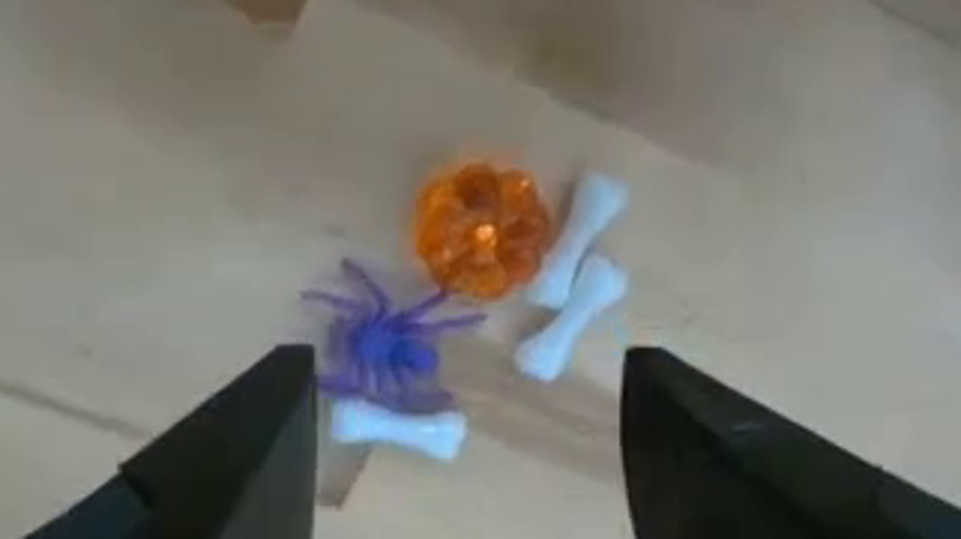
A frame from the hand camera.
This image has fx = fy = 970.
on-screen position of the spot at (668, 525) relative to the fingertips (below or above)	Below
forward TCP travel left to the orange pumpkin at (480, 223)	6.3 centimeters
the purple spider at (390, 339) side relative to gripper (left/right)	Left
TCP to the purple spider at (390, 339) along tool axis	6.2 centimeters
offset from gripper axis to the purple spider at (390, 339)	1.2 centimeters to the left; 2.3 centimeters down
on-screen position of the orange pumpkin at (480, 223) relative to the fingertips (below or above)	Above
